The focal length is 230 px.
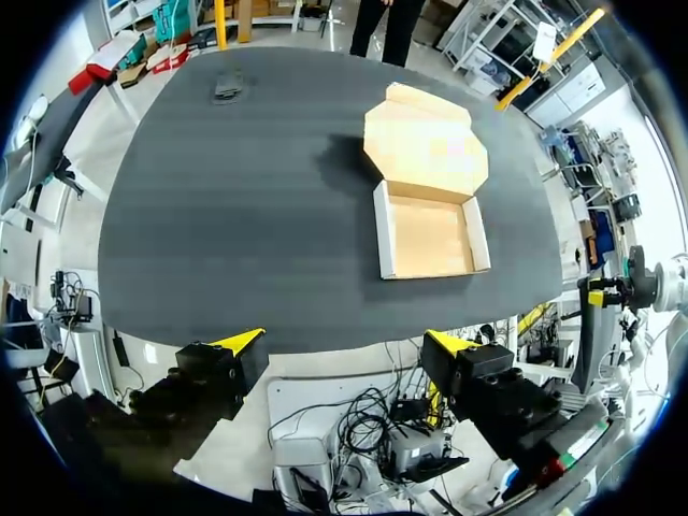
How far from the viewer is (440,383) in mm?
83

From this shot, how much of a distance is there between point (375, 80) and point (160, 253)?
57.6 centimetres

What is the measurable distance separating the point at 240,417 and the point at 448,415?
1.190 m

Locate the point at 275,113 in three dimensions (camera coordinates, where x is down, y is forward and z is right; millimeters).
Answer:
(-256, 348, -129)

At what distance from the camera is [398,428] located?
844 mm

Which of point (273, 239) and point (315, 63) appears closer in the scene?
point (273, 239)

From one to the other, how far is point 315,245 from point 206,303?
17.5 centimetres

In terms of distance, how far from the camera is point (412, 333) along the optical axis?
32.3cm

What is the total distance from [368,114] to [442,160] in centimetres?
14.6

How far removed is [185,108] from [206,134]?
0.121m

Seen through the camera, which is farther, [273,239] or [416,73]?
[416,73]

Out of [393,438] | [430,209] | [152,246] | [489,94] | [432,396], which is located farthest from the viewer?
[489,94]

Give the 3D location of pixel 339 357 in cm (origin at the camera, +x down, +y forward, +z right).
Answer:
(49.2, 98.3, -3.1)

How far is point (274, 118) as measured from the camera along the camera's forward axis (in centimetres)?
34.5

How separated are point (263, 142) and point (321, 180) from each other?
0.123 meters

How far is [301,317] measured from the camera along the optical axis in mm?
291

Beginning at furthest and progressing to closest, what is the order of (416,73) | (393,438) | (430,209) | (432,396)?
(432,396)
(393,438)
(416,73)
(430,209)

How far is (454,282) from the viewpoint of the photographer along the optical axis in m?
0.360

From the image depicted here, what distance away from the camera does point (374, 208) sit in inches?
13.79

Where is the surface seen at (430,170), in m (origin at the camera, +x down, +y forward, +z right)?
(-0.133, 0.335, 0.138)

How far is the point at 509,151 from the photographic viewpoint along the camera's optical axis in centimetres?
52.1

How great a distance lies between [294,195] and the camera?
1.062 feet
